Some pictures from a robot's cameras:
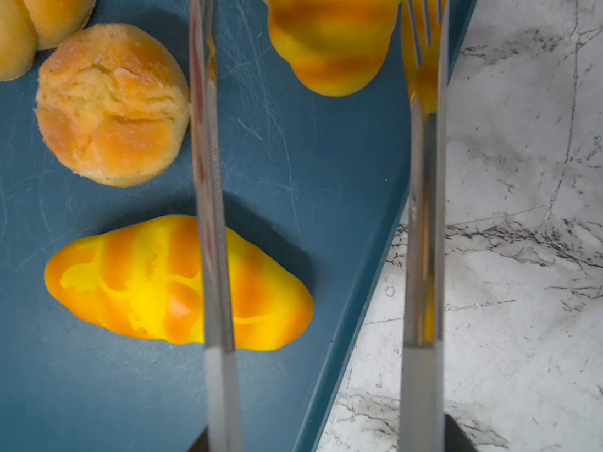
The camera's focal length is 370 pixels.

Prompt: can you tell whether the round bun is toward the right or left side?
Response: left

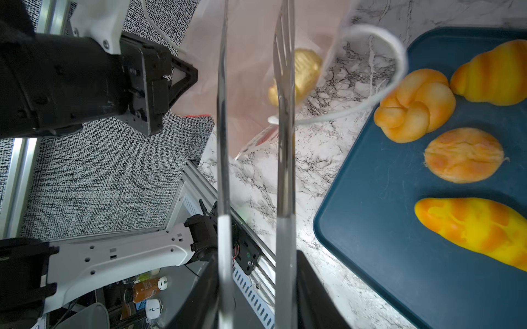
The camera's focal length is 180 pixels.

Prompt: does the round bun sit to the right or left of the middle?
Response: right

